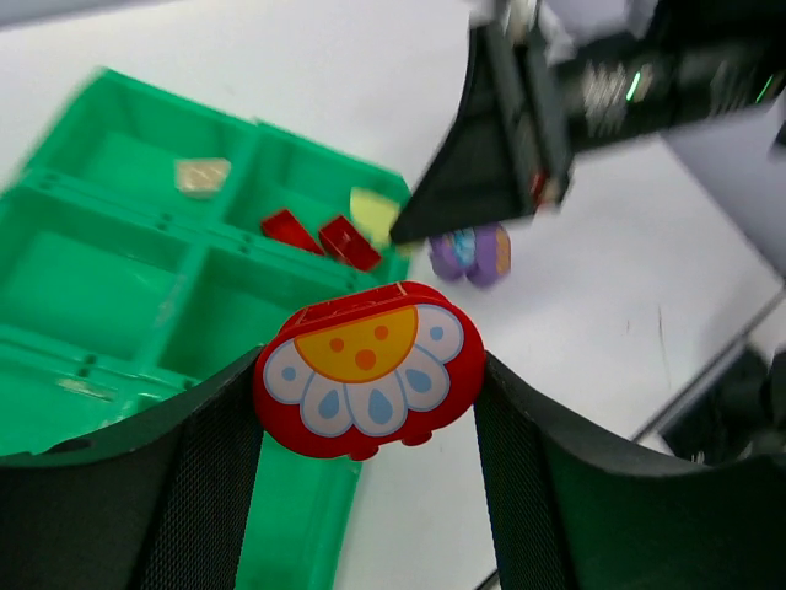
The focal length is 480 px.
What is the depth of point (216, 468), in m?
0.10
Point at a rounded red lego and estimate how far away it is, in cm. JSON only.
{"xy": [375, 368], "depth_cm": 12.6}
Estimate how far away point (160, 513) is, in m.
0.08
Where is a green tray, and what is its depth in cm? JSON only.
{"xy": [138, 285], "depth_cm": 42.4}
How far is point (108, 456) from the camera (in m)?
0.07
